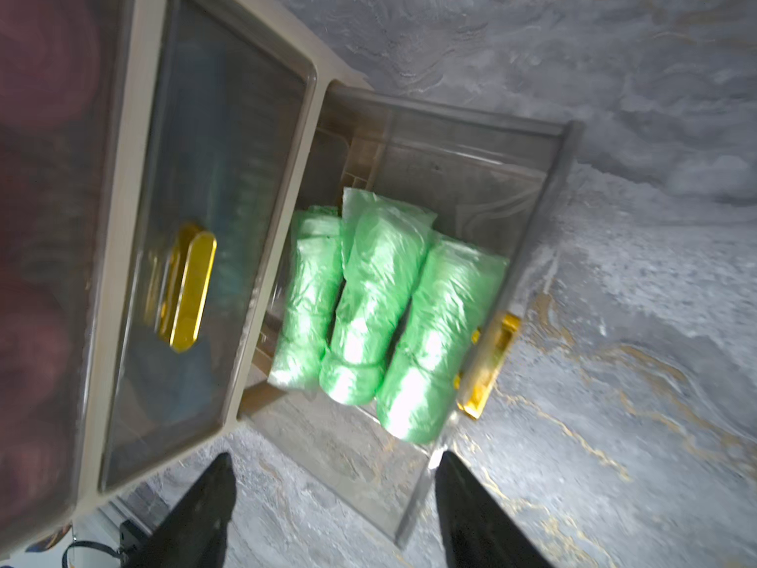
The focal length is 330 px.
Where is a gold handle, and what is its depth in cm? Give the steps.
Position in the image: (196, 243)
Edges: (172, 348), (198, 226)
Size in pixels = sqrt((198 - 172)^2 + (348 - 226)^2) = 125 px
Real size ≈ 4.7 cm
Distance from the camera = focal length * real size / size in pixels = 330 * 4.7 / 125 = 12.4 cm
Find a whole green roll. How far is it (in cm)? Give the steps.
Position in the image: (462, 274)
Edges: (400, 438), (472, 247)
Size in pixels = sqrt((472 - 400)^2 + (438 - 247)^2) = 204 px
Real size ≈ 10.2 cm
Distance from the camera = focal length * real size / size in pixels = 330 * 10.2 / 204 = 16.5 cm
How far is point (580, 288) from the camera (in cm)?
16.9
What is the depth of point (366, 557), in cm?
25.3
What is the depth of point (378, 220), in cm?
17.7
